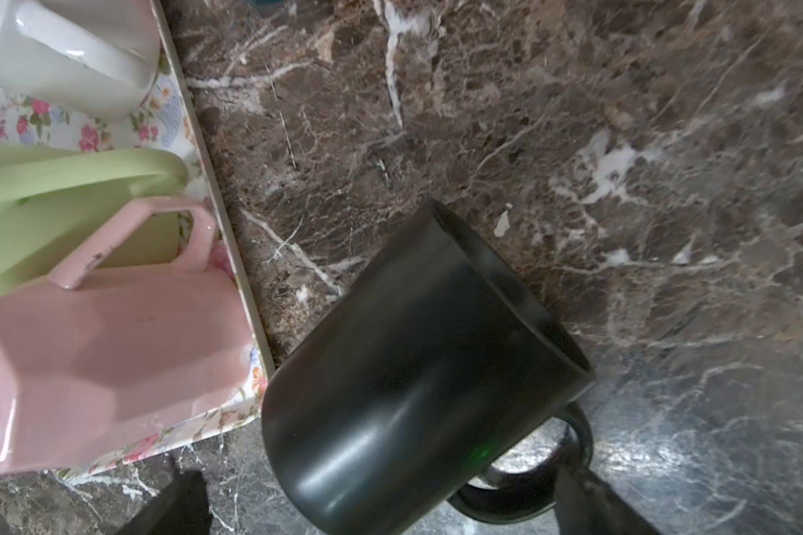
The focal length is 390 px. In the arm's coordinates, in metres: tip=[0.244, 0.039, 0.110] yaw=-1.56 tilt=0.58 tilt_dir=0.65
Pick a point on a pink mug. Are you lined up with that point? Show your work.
Pink mug: at (66, 367)
Spot straight below the gripper: (415, 446)
Error right in the picture ≈ -0.121 m
Error up in the picture ≈ 0.017 m
Picture right, in the arm's axes = (cos(yaw), sin(yaw)) = (cos(-1.56), sin(-1.56)) = (0.011, -1.000)
Picture up, in the arm's axes = (-sin(yaw), cos(yaw)) = (1.000, 0.011)
Move = error right × picture right + error up × picture up = -0.121 × (0.011, -1.000) + 0.017 × (1.000, 0.011) = (0.016, 0.121) m
Goal = tip + move = (0.244, 0.039) + (0.016, 0.121) = (0.260, 0.160) m
Length of the move = √(0.016² + 0.121²) = 0.122 m
Lined up (within 0.02 m)? 0.122 ≥ 0.02, so no
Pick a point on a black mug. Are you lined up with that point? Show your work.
Black mug: at (437, 363)
Spot straight below the gripper: (415, 446)
Error right in the picture ≈ 0.007 m
Error up in the picture ≈ 0.025 m
Picture right, in the arm's axes = (cos(yaw), sin(yaw)) = (cos(-1.56), sin(-1.56)) = (0.011, -1.000)
Picture up, in the arm's axes = (-sin(yaw), cos(yaw)) = (1.000, 0.011)
Move = error right × picture right + error up × picture up = 0.007 × (0.011, -1.000) + 0.025 × (1.000, 0.011) = (0.025, -0.007) m
Goal = tip + move = (0.244, 0.039) + (0.025, -0.007) = (0.269, 0.032) m
Length of the move = √(0.025² + (-0.007)²) = 0.026 m
Lined up (within 0.02 m)? 0.026 ≥ 0.02, so no
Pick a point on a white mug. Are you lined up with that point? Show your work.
White mug: at (28, 18)
Spot straight below the gripper: (415, 446)
Error right in the picture ≈ -0.188 m
Error up in the picture ≈ 0.159 m
Picture right, in the arm's axes = (cos(yaw), sin(yaw)) = (cos(-1.56), sin(-1.56)) = (0.011, -1.000)
Picture up, in the arm's axes = (-sin(yaw), cos(yaw)) = (1.000, 0.011)
Move = error right × picture right + error up × picture up = -0.188 × (0.011, -1.000) + 0.159 × (1.000, 0.011) = (0.157, 0.190) m
Goal = tip + move = (0.244, 0.039) + (0.157, 0.190) = (0.401, 0.229) m
Length of the move = √(0.157² + 0.190²) = 0.246 m
Lined up (within 0.02 m)? 0.246 ≥ 0.02, so no
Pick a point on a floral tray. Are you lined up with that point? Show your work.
Floral tray: at (0, 117)
Spot straight below the gripper: (415, 446)
Error right in the picture ≈ -0.367 m
Error up in the picture ≈ 0.161 m
Picture right, in the arm's axes = (cos(yaw), sin(yaw)) = (cos(-1.56), sin(-1.56)) = (0.011, -1.000)
Picture up, in the arm's axes = (-sin(yaw), cos(yaw)) = (1.000, 0.011)
Move = error right × picture right + error up × picture up = -0.367 × (0.011, -1.000) + 0.161 × (1.000, 0.011) = (0.157, 0.369) m
Goal = tip + move = (0.244, 0.039) + (0.157, 0.369) = (0.401, 0.408) m
Length of the move = √(0.157² + 0.369²) = 0.401 m
Lined up (within 0.02 m)? 0.401 ≥ 0.02, so no
